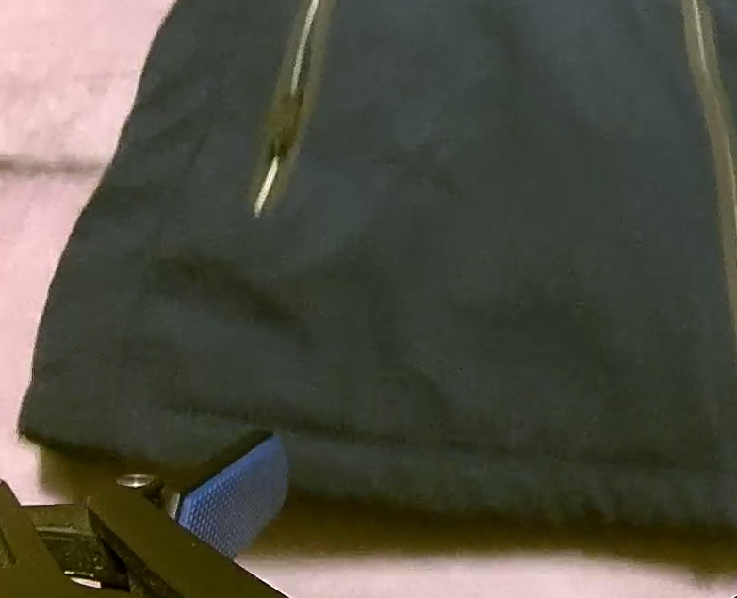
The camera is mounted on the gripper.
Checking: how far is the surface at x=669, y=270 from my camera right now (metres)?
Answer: 0.233 m.
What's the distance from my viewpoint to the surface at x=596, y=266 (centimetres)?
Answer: 23.0 cm.
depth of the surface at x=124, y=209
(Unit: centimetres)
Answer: 23.2 cm.
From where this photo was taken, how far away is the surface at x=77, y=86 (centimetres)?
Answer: 29.3 cm.
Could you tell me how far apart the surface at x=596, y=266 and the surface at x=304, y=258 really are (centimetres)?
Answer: 9.7 cm.
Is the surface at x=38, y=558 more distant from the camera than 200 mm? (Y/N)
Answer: N.
